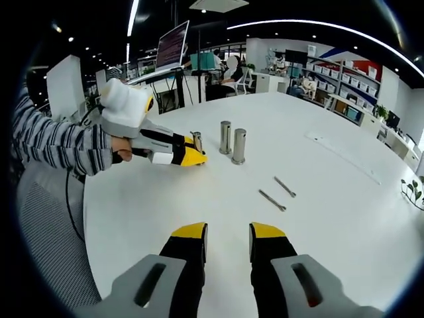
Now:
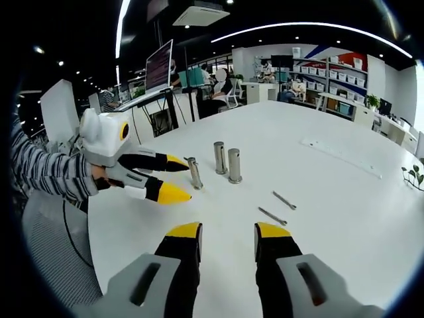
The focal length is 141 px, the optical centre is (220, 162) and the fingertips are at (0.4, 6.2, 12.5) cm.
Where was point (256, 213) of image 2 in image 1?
[256, 196]
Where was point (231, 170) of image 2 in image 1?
[235, 151]
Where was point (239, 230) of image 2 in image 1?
[238, 211]
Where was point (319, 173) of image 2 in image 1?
[321, 167]
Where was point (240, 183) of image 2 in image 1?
[243, 165]
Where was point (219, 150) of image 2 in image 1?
[225, 129]
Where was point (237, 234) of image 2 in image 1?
[235, 215]
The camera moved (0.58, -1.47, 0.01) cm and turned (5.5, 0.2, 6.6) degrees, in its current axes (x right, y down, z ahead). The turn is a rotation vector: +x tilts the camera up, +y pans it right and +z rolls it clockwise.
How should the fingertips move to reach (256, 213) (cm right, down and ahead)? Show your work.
Same point in image 1: (256, 196)
Lens distortion: small
With the camera's turn undone = (256, 196) rotated by (-5.5, -0.2, -6.6) degrees = (261, 206)
Parallax in y = 206 - 213 = -7 px, too small to triangulate
Depth by eye ~ 20.0 cm
Right of the camera ~ 5.4 cm
Down from the camera ~ 7.9 cm
Offset = (right, down, depth) - fingertips = (5.4, 7.9, 20.0) - (0.4, 6.2, 12.5) = (5.0, 1.7, 7.5) cm
Between the fingers? no
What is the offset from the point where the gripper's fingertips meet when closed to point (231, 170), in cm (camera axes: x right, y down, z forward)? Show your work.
Same point in image 1: (235, 151)
Lens distortion: small
With the camera's turn undone = (235, 151) rotated by (-5.5, -0.2, -6.6) degrees = (234, 163)
Parallax in y = 163 - 170 = -7 px, too small to triangulate
Depth by eye ~ 25.2 cm
Right of the camera ~ 1.9 cm
Down from the camera ~ 1.6 cm
Offset = (right, down, depth) - fingertips = (1.9, 1.6, 25.2) - (0.4, 6.2, 12.5) = (1.5, -4.6, 12.7) cm
Between the fingers? no
